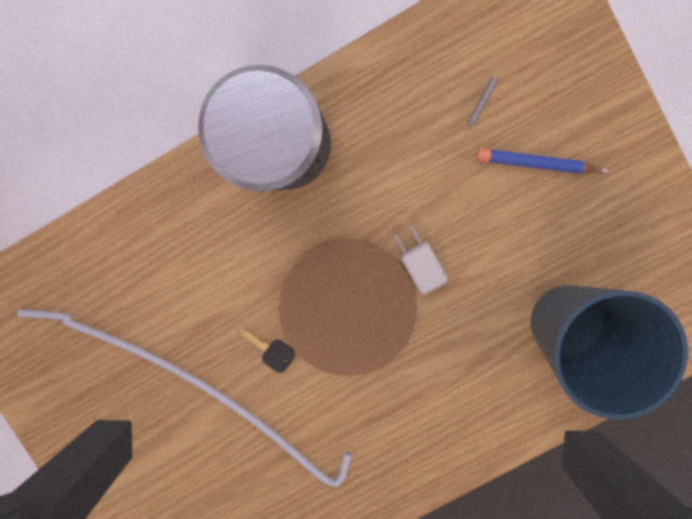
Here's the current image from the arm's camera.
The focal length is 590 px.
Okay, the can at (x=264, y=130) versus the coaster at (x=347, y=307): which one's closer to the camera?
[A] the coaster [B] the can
B
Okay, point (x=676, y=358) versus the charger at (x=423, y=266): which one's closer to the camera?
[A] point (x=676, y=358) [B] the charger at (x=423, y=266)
A
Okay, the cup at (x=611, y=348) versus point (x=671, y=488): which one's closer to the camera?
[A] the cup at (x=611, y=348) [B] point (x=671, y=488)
A
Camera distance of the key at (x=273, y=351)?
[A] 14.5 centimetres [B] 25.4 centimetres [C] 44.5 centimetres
C
